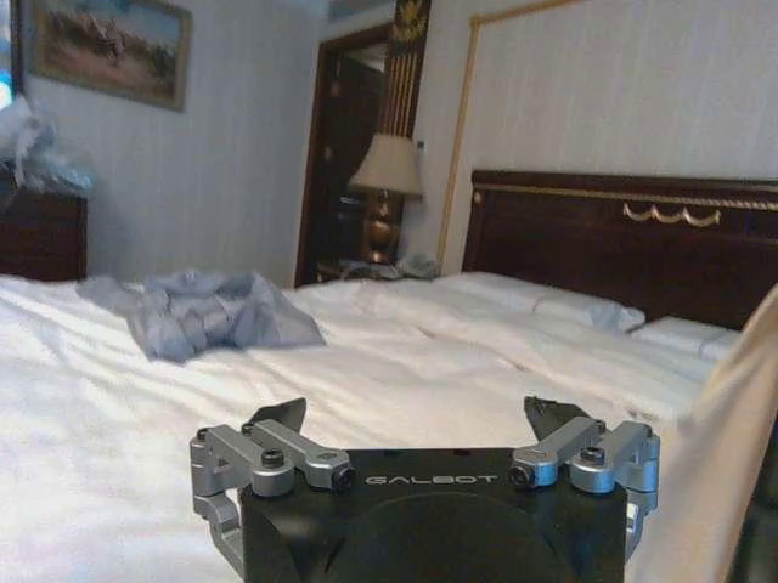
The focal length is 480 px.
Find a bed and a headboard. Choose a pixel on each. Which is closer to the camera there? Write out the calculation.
Bed: at (366, 352), depth ≈ 109.8 cm
Headboard: at (620, 232), depth ≈ 197.6 cm
Compare the depths: 109.8 < 197.6
Closer: bed
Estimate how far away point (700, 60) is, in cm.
179.3
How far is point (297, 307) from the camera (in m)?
1.479
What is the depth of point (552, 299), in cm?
189.0
